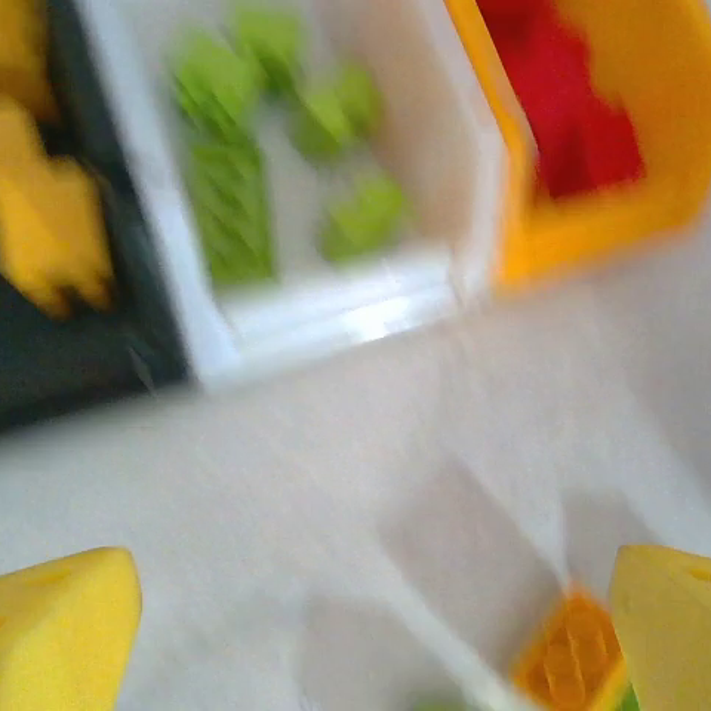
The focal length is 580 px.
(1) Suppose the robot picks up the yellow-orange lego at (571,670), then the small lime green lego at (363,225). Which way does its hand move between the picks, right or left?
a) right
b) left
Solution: b)
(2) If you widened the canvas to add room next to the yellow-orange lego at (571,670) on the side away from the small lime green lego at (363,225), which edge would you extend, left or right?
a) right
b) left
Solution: a)
